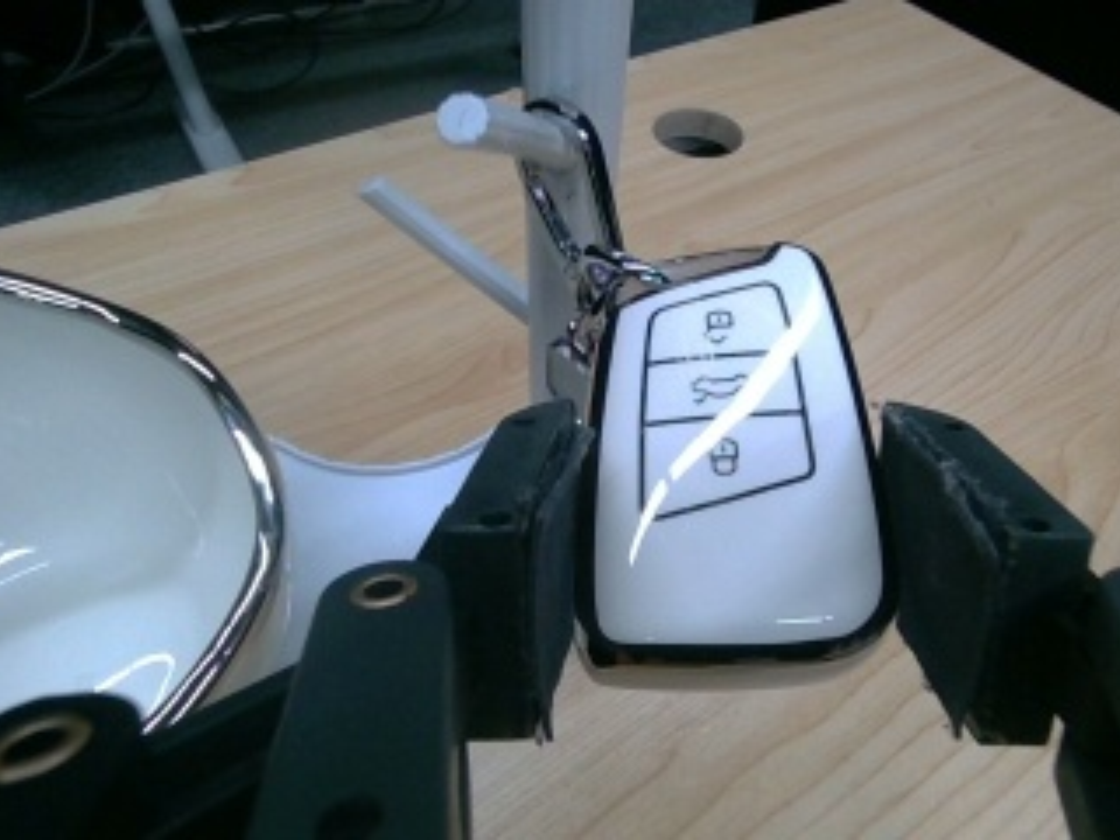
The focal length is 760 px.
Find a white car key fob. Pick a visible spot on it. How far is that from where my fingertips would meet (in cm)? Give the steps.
Where the fingertips would meet: pixel (723, 463), depth ≈ 11.2 cm
White car key fob: pixel (733, 568), depth ≈ 8.9 cm
Forward = object depth - fingertip depth = 8.9 - 11.2 = -2.3 cm
Right of the fingertips ≈ -0.1 cm
Down from the fingertips ≈ 1.1 cm
Straight-line distance = √(forward² + right² + down²) = √((-2.3)² + (-0.1)² + 1.1²) = 2.6 cm
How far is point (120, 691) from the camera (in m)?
0.192
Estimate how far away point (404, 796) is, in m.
0.048
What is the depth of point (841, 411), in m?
0.101
